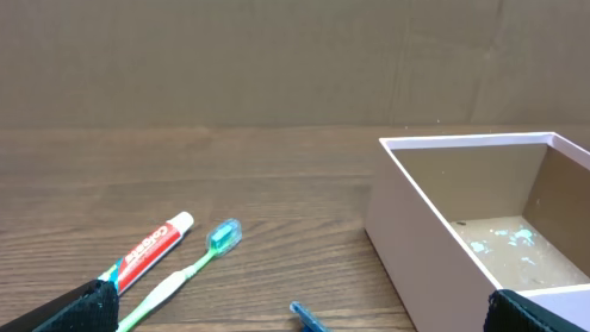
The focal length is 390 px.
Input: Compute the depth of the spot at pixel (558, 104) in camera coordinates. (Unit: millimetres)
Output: About 653 mm.
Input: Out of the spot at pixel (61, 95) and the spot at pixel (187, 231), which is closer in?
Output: The spot at pixel (187, 231).
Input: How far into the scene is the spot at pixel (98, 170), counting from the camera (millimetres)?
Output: About 484 mm.
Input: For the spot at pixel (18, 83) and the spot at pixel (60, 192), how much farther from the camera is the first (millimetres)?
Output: About 116 mm.
